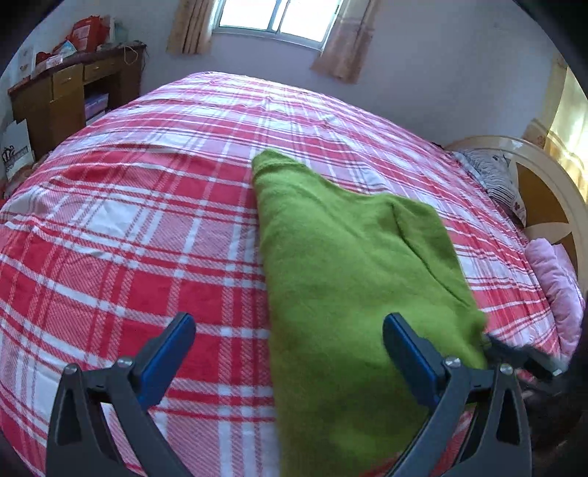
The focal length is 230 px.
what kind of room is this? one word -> bedroom
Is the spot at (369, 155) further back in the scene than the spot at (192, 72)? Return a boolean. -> false
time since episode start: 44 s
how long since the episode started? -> 44 s
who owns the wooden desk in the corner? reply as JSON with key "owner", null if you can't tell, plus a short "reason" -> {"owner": null, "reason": "can't tell ownership from a photo"}
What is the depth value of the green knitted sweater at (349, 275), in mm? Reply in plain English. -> The green knitted sweater at (349, 275) appears at a camera distance of 145 millimetres.
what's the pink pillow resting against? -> the bed's headboard
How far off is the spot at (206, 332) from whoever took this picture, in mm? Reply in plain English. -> The distance between the camera and the spot at (206, 332) comes out to 140 millimetres.
